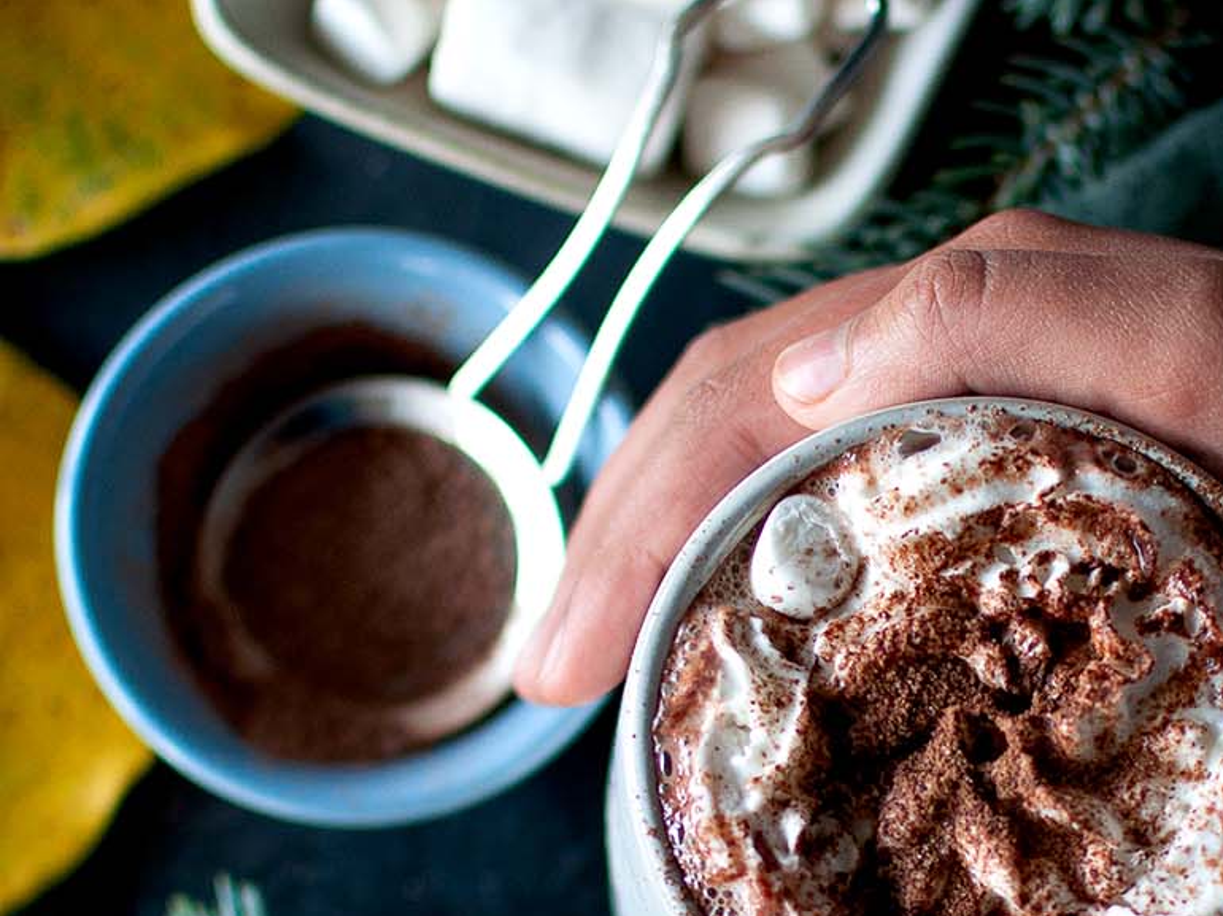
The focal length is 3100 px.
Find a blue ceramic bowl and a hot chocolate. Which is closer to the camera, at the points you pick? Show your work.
Blue ceramic bowl: pixel (181, 394), depth ≈ 50.1 cm
Hot chocolate: pixel (988, 745), depth ≈ 38.2 cm
Depths: 38.2 < 50.1
Closer to the camera: hot chocolate
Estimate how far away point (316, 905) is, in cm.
52.3
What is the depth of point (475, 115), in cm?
50.6
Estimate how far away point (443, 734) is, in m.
0.507
